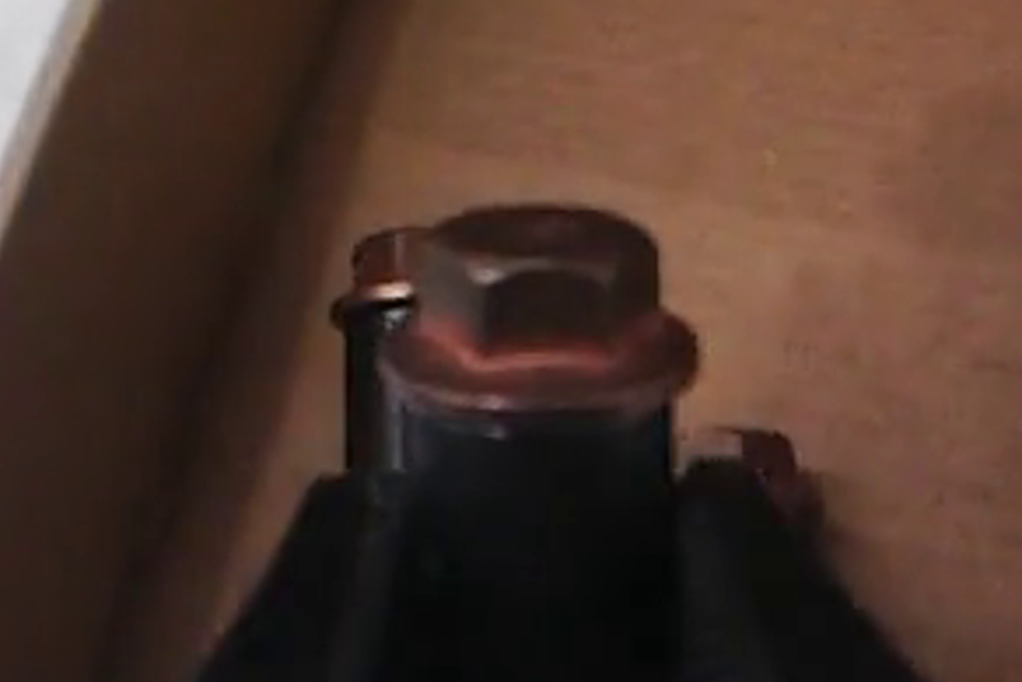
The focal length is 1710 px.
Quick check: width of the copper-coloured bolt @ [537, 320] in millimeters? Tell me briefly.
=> 15mm wide.
